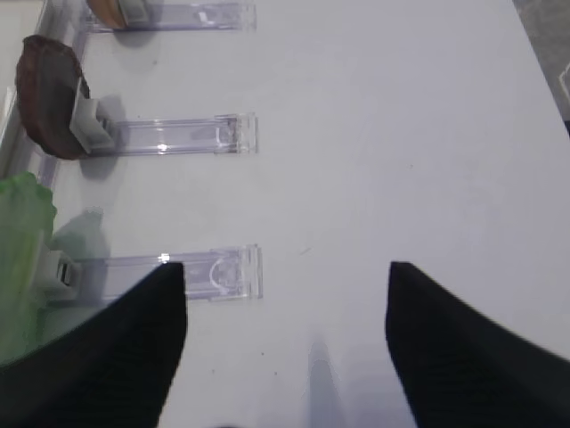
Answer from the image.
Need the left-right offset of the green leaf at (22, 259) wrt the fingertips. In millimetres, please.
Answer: Left by 156 millimetres.
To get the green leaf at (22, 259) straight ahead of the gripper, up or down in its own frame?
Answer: Down.
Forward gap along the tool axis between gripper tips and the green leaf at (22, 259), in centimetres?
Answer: 12.6 centimetres.
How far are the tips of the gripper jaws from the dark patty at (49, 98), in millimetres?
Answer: 260 millimetres.
